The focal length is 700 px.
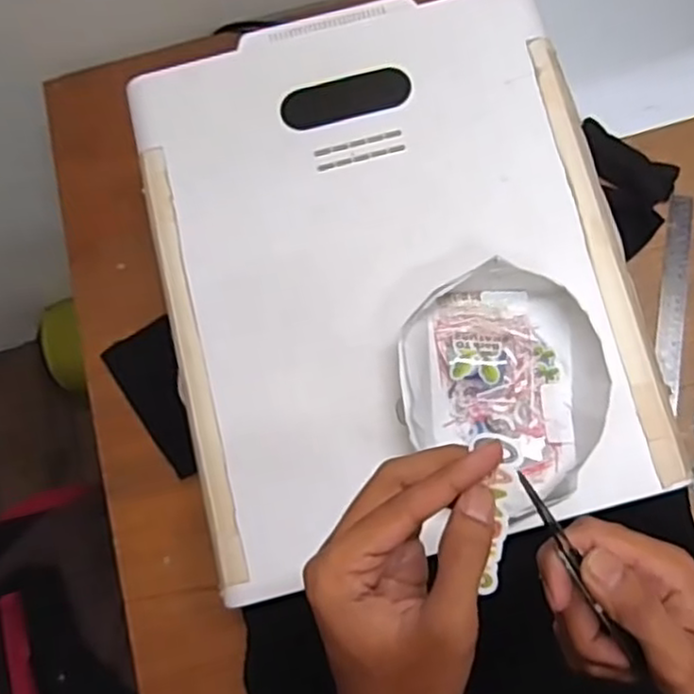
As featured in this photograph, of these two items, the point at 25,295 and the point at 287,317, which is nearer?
the point at 287,317

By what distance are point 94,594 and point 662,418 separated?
82.5cm

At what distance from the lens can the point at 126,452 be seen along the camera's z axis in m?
0.80

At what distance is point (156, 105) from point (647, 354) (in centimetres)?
51.0

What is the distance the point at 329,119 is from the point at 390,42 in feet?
0.31

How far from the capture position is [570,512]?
54.2 centimetres

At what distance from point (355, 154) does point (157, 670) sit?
21.42 inches

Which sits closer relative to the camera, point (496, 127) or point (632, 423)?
point (632, 423)

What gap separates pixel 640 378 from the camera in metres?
0.56

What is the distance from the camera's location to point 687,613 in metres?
0.29

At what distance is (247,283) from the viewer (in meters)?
0.66

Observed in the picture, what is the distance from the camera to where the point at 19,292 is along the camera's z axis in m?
1.84

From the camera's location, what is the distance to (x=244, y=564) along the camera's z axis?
586 mm

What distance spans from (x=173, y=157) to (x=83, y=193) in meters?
0.28

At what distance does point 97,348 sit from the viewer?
845 millimetres

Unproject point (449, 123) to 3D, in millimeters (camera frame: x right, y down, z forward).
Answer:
(98, -204, 649)

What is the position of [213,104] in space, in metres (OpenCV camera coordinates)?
(-0.119, -0.227, 0.705)

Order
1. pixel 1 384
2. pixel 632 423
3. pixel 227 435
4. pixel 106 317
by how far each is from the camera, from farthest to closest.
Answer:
pixel 1 384, pixel 106 317, pixel 227 435, pixel 632 423

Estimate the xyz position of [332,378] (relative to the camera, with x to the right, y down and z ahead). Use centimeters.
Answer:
(-0.9, 2.8, 61.5)

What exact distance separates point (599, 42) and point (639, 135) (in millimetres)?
175

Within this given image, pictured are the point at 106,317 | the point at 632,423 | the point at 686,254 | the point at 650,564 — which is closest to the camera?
the point at 650,564

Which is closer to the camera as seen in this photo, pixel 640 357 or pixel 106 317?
pixel 640 357

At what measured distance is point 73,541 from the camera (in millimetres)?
1015
